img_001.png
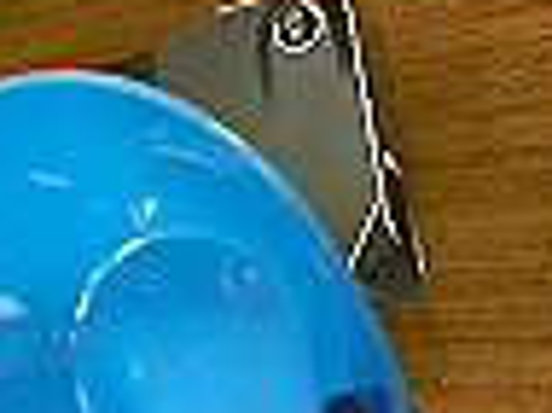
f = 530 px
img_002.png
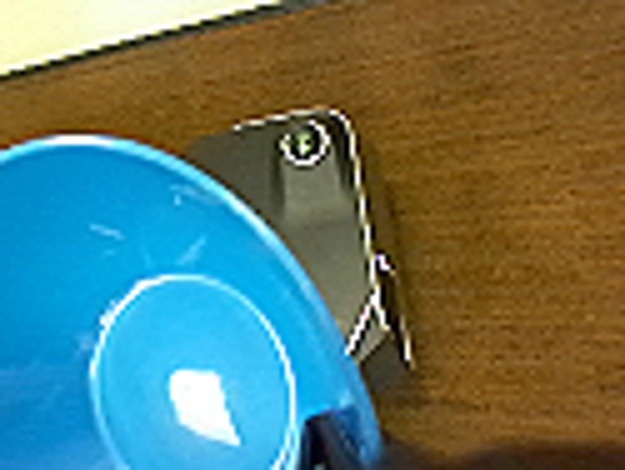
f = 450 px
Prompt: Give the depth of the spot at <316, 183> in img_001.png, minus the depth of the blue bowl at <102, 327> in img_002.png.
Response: 35.4 centimeters

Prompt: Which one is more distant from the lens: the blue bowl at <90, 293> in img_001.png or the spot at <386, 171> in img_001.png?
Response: the spot at <386, 171> in img_001.png

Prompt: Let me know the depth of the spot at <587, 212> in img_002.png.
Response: about 74.2 centimeters

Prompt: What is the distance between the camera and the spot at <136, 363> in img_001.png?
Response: about 18.8 centimeters

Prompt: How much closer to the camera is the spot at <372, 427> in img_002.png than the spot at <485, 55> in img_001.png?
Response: 64.4 centimeters

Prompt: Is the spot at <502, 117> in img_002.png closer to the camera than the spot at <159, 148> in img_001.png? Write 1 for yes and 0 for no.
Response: 0

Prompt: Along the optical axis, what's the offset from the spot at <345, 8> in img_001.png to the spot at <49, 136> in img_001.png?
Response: about -41.5 centimeters

